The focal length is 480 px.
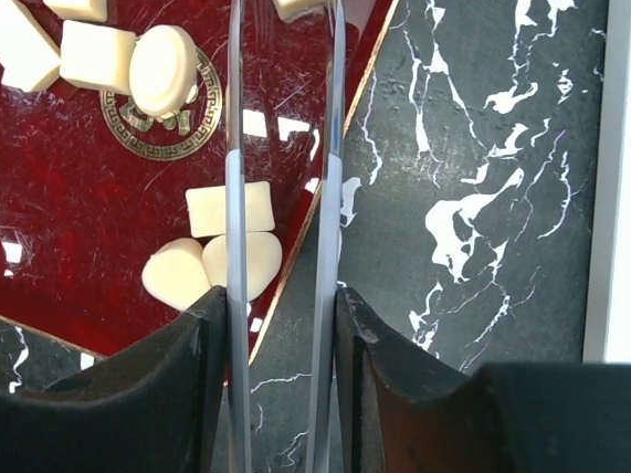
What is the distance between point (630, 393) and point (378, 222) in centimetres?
19.2

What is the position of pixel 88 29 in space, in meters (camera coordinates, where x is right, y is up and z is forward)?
(-0.093, 0.085, 0.194)

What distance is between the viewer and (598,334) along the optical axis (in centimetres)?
21.8

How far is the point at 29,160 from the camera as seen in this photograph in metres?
0.219

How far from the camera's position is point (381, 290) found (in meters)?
0.229

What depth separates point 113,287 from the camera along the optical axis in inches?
9.04

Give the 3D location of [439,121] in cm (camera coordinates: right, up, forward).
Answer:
(5.5, 5.1, 21.5)

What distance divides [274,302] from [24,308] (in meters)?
0.119

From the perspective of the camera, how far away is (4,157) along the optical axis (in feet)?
0.719

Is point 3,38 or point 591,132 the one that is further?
point 591,132

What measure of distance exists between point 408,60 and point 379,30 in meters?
0.025

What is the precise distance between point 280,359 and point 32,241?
0.435 ft

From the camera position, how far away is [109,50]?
7.69 inches

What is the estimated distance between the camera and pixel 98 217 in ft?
0.733

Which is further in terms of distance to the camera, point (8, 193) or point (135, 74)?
point (8, 193)

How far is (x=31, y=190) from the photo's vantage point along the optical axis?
0.727 ft

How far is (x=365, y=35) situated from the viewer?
0.661 ft

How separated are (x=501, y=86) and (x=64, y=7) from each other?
0.188 metres

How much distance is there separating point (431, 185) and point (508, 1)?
0.274ft

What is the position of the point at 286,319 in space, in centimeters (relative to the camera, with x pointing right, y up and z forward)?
(-1.4, -4.1, 23.3)

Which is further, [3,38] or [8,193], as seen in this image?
[8,193]
